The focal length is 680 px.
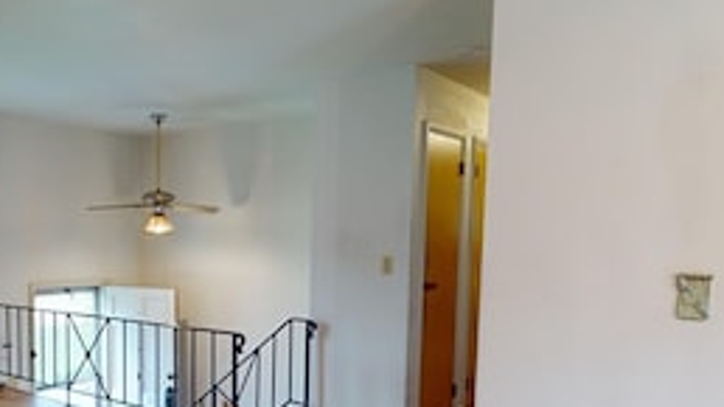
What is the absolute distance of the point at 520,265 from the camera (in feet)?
9.30

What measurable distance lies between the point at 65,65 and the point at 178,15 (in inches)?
47.5

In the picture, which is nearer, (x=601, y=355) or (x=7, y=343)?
(x=601, y=355)

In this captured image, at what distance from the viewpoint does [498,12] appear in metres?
2.91

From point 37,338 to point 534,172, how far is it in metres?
4.93

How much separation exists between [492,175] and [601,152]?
0.37 meters

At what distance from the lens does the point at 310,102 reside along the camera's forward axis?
5803mm

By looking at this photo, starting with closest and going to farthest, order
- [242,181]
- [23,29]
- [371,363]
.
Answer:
[23,29] < [371,363] < [242,181]

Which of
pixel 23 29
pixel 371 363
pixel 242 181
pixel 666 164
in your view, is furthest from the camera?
pixel 242 181

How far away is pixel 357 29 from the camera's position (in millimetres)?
3830

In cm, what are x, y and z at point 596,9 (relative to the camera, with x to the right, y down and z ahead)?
(74, -64, 278)

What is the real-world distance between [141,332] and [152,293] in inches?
16.6

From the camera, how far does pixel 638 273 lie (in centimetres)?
267

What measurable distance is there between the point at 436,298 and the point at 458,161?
105 cm

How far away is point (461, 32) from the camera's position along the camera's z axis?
403cm

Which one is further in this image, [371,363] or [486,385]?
[371,363]

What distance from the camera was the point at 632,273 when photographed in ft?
8.78

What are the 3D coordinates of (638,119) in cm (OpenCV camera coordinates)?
(87, -25, 270)

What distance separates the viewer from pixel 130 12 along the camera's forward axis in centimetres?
325

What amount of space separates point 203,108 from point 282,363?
240 cm

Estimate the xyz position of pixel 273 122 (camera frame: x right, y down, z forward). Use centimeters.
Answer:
(-90, -75, 665)

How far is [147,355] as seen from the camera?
6.93 meters

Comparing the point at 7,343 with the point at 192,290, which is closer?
the point at 7,343
